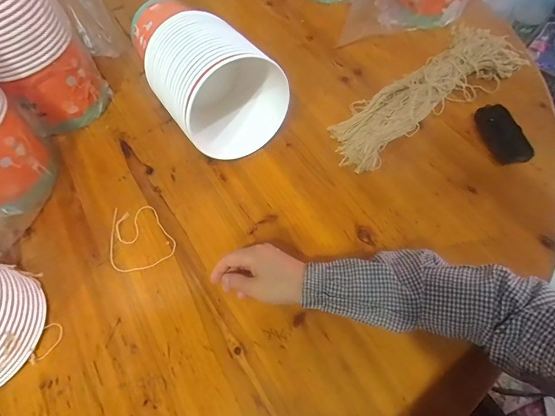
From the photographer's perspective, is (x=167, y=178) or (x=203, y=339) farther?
(x=167, y=178)

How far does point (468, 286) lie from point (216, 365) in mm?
308

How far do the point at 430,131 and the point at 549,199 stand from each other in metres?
0.20

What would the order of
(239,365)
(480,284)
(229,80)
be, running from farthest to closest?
(229,80) → (239,365) → (480,284)

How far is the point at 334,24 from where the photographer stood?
26.94 inches

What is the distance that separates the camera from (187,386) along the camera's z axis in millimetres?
421

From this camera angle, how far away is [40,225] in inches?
22.20

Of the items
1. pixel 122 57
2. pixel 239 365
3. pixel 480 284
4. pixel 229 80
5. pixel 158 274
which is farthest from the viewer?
pixel 122 57

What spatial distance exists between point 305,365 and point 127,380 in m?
0.22

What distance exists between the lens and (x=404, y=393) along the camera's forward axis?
0.38m

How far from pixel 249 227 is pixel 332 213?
12.6 cm

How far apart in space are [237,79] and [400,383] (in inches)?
21.17

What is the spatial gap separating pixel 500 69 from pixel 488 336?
0.48 meters

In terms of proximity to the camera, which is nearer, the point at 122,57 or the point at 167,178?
the point at 167,178

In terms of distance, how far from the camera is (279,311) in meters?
0.45

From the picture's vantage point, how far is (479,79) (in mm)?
572

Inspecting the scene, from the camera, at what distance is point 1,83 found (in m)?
0.52

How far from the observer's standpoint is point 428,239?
0.47m

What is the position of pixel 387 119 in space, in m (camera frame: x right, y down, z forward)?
(0.177, -0.142, 0.530)

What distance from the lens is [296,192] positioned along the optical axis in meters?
0.53

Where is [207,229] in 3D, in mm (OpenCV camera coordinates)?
(-103, 32, 518)

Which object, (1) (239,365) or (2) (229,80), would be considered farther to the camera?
(2) (229,80)

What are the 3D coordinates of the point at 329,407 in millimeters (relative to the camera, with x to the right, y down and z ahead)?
(61, 230, 388)
